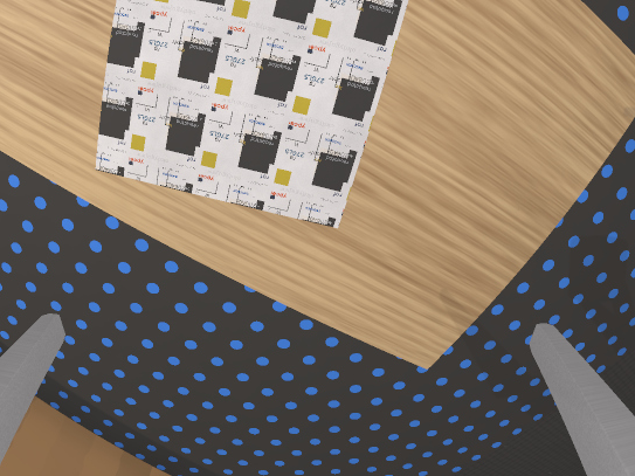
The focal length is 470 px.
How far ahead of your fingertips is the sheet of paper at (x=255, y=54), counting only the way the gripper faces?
27.7 cm

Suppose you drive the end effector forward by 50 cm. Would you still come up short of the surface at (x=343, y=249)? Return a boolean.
False

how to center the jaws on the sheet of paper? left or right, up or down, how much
Left 3.4 cm, then up 1.8 cm

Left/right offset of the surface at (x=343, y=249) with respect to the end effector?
Right 3.6 cm

